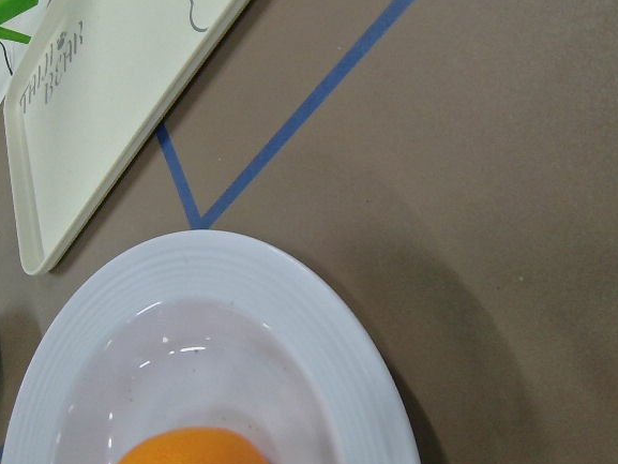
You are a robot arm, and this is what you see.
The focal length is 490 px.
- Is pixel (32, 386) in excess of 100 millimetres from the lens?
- Yes
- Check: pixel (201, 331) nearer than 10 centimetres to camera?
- No
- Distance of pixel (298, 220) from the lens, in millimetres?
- Roughly 244 millimetres.
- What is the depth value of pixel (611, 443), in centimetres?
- Estimated at 14.4 centimetres.
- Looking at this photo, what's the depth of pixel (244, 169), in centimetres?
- That's 27.7 centimetres.
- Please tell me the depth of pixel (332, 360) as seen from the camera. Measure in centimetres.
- Estimated at 17.8 centimetres.
